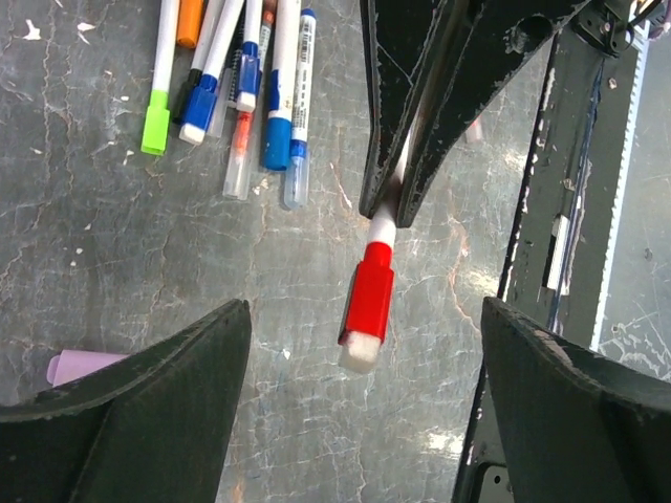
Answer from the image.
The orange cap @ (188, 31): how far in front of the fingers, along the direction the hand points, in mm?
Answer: 189 mm
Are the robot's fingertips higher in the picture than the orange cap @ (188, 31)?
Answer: No
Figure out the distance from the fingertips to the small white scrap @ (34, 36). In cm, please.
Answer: 23.8 cm
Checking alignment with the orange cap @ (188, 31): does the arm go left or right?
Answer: Left
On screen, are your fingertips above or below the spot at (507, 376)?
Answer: Above
